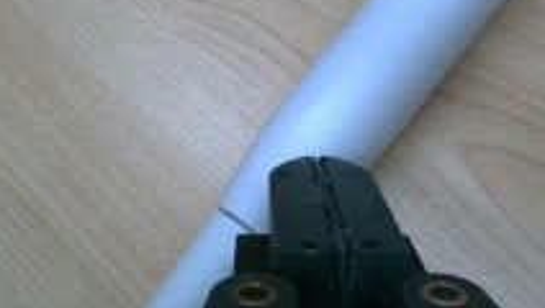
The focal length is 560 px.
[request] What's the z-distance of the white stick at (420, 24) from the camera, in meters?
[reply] It's roughly 0.127m from the lens.
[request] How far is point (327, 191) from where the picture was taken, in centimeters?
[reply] The camera is 9.1cm from point (327, 191).
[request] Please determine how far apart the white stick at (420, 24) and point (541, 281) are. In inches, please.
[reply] About 2.4in, straight-line.
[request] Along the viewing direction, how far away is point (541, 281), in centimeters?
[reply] 11.5cm or so.
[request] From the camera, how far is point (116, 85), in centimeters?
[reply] That's 14.8cm.
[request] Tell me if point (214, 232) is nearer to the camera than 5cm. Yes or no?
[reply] No.
